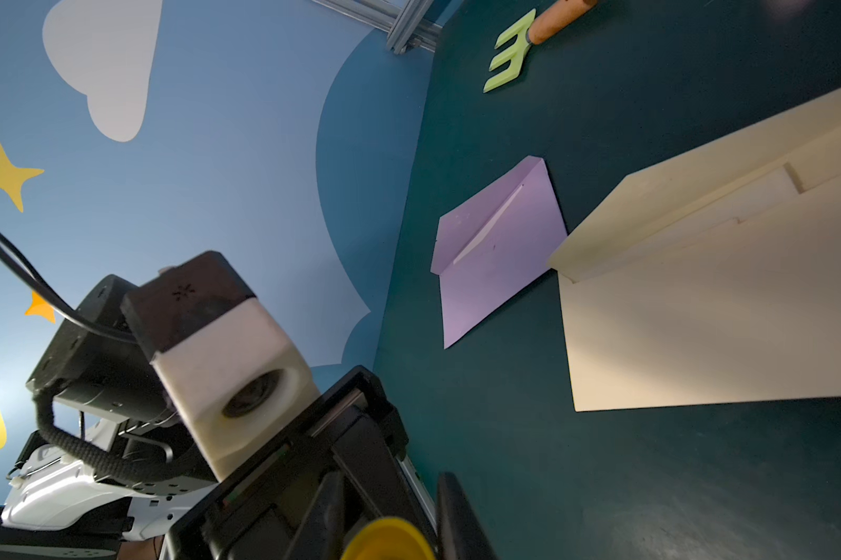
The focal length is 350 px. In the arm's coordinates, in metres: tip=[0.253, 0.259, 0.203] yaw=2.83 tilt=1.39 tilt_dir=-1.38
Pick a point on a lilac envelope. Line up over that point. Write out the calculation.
Lilac envelope: at (500, 235)
Going straight down, the gripper lands at: (822, 519)
Error right in the picture ≈ -0.136 m
Error up in the picture ≈ 0.263 m
Picture right, in the arm's axes = (cos(yaw), sin(yaw)) = (cos(2.83), sin(2.83)) = (-0.952, 0.307)
Picture up, in the arm's axes = (-sin(yaw), cos(yaw)) = (-0.307, -0.952)
Move = error right * picture right + error up * picture up = -0.136 * (-0.952, 0.307) + 0.263 * (-0.307, -0.952) = (0.049, -0.292) m
New position = tip + move = (0.253, 0.259) + (0.049, -0.292) = (0.302, -0.033) m
Length of the move = sqrt(0.049^2 + (-0.292)^2) = 0.296 m
Lined up before the move (within 0.02 m)? 0.296 >= 0.02, so no
